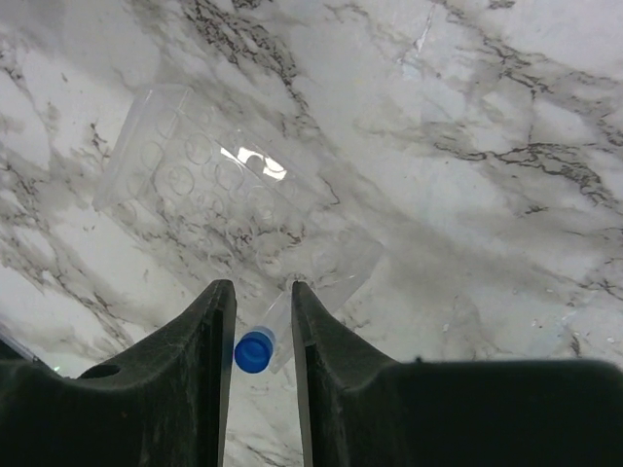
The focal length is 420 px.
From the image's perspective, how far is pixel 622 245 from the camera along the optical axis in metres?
0.174

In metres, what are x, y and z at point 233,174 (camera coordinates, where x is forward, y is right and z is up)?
(0.223, -0.042, 0.031)

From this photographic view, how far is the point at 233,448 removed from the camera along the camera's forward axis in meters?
0.287

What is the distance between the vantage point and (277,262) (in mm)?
230

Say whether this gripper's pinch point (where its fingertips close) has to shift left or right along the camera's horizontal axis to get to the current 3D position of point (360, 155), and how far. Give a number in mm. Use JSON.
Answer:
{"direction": "right", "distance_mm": 40}

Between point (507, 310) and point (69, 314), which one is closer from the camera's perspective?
point (507, 310)

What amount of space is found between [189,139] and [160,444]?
0.191 metres

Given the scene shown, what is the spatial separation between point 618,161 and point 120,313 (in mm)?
288

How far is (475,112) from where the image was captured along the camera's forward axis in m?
0.177

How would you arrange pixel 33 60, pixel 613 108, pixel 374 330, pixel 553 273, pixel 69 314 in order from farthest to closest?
1. pixel 69 314
2. pixel 33 60
3. pixel 374 330
4. pixel 553 273
5. pixel 613 108

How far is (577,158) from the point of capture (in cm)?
17.0

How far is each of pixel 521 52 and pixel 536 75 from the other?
11mm

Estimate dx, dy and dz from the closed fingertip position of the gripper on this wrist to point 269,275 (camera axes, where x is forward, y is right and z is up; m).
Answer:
(0.086, -0.006, -0.004)

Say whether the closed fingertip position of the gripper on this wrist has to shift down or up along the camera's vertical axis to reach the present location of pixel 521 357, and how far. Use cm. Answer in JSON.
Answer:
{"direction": "down", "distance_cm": 3.7}

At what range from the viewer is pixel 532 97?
0.169 m

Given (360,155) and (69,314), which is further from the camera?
(69,314)

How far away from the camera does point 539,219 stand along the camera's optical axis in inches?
7.13

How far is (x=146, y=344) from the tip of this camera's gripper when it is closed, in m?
0.063

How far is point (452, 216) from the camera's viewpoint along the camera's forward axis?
0.630ft

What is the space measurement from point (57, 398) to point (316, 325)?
0.067m

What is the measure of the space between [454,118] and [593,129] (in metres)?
0.049

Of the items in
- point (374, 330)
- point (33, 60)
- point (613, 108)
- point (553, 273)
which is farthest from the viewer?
point (33, 60)

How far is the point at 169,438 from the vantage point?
0.064 metres

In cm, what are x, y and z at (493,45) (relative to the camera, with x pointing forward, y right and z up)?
(16.8, 6.9, 7.3)

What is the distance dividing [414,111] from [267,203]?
8.5cm

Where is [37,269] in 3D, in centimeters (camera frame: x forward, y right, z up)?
(30.5, -21.0, -2.7)

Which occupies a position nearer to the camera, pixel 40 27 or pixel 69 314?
pixel 40 27
